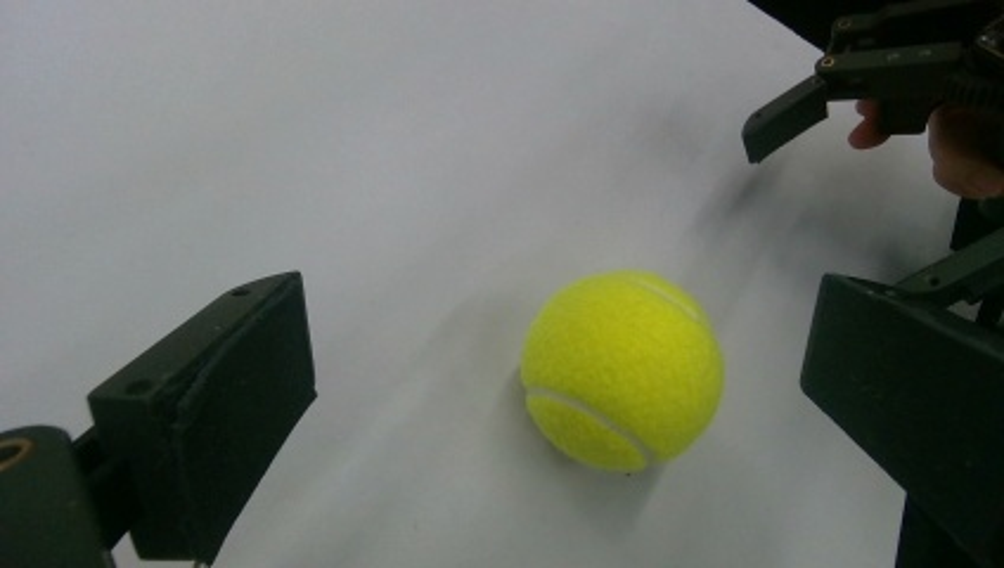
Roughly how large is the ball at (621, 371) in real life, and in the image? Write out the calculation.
Actual size: about 6.2 cm
Edge pixels: (526, 403), (715, 340)
Apparent size = sqrt((715 - 526)^2 + (403 - 340)^2) = 199 px
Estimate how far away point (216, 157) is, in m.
0.21
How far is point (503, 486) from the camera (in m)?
0.18
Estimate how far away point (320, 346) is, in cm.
18.4
